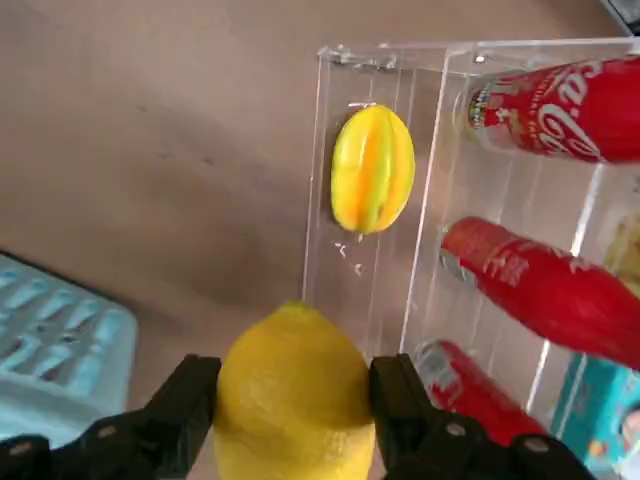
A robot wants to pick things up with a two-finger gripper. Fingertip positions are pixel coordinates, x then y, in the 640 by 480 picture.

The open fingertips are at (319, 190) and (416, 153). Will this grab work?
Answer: Yes

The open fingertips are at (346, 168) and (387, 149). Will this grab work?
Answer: No

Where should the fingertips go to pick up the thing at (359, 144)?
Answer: [[318, 171], [420, 169]]

